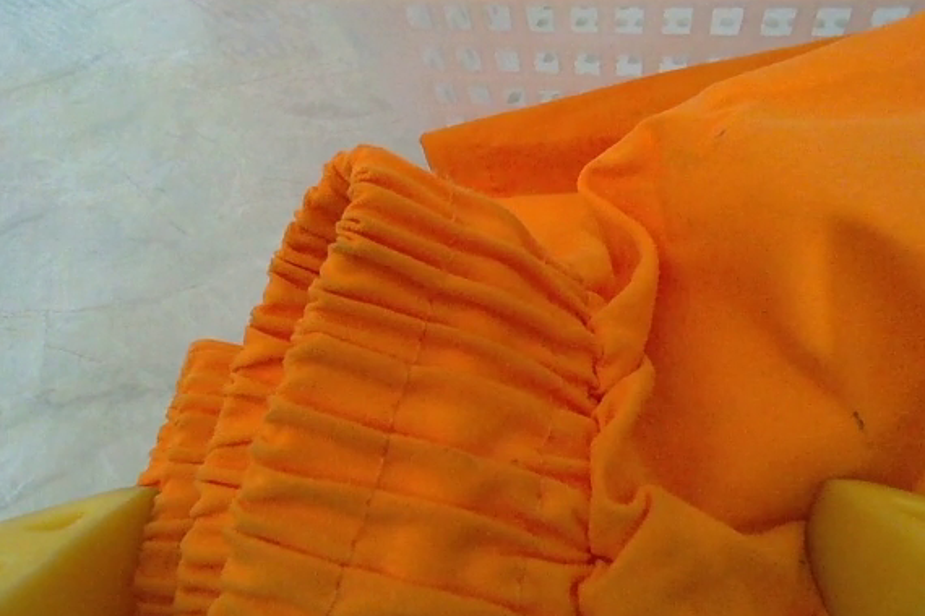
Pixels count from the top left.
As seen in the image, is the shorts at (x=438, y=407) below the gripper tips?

No.

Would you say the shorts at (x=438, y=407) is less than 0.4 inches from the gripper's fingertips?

No.

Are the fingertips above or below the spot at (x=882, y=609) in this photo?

Above.

